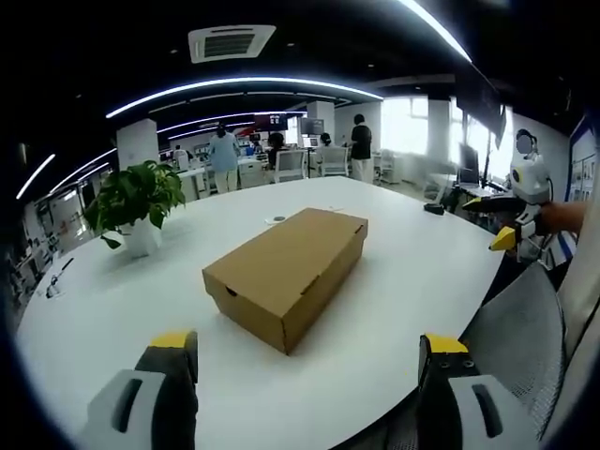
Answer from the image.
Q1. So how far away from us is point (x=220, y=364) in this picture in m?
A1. 0.22

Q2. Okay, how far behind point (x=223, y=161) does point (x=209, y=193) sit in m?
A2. 0.41

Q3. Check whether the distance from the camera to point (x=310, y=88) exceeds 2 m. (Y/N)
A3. Y

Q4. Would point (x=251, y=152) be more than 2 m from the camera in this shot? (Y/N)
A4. Y

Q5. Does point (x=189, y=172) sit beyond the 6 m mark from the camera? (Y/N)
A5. N

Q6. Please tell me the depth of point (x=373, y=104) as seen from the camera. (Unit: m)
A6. 4.32

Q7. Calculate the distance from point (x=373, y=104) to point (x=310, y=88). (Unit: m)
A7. 1.81

